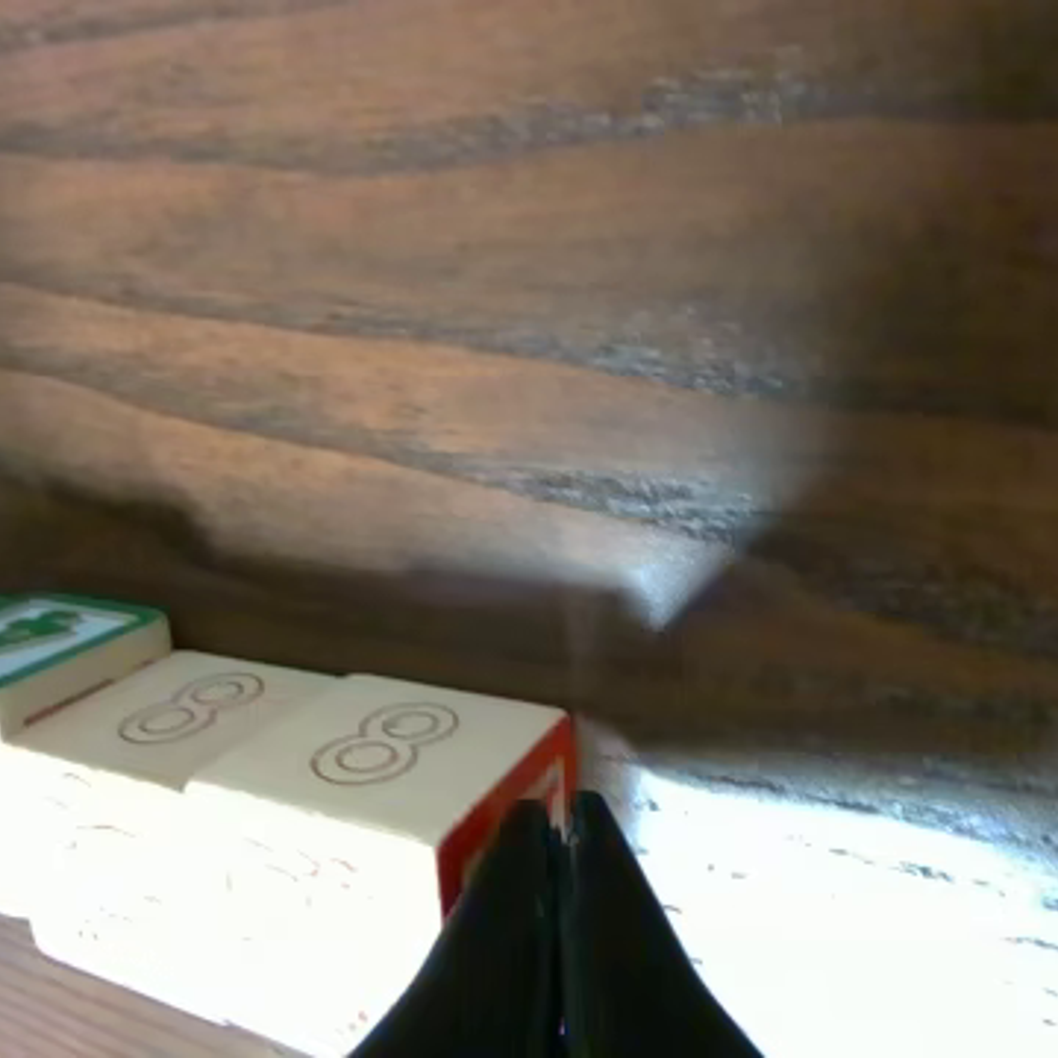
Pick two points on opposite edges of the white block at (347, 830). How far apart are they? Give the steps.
Actual size ≈ 4.1 cm
Endpoints: (213, 980), (470, 694)
Apparent size = √((470 − 213)² + (980 − 694)²) = 385 px
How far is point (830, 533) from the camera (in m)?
0.092
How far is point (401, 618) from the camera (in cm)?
11.7
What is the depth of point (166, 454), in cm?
12.7
